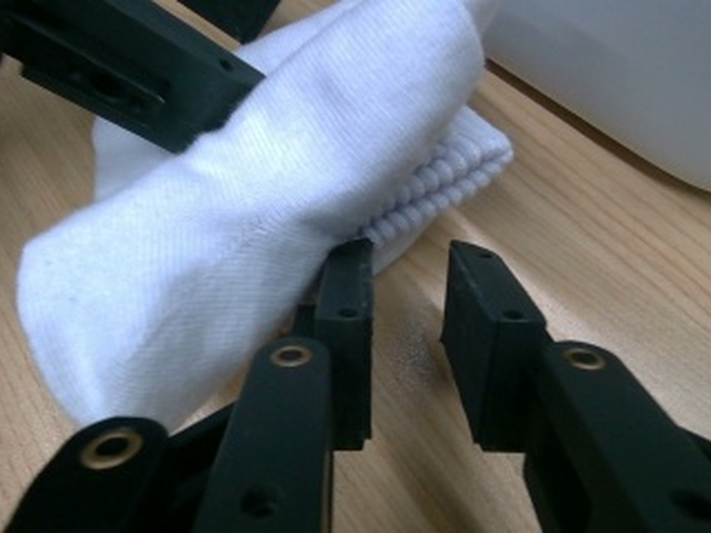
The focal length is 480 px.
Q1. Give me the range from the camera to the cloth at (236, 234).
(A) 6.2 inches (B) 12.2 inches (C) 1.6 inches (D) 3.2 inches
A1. D

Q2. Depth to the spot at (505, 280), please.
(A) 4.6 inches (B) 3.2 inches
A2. B

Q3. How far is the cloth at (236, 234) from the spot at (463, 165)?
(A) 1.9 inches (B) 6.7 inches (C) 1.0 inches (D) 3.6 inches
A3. A

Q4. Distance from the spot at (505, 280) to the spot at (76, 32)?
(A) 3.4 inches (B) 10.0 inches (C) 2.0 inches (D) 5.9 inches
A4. A

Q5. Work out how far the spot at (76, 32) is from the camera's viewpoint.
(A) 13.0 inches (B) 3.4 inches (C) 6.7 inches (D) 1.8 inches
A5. B

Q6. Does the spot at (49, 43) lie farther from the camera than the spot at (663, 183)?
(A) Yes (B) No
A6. B

